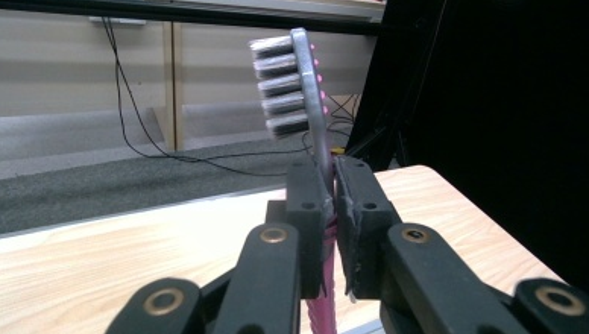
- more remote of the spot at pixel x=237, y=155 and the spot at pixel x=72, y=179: The spot at pixel x=237, y=155.
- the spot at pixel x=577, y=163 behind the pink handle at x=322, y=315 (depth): 79cm.
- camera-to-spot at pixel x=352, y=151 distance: 152cm.
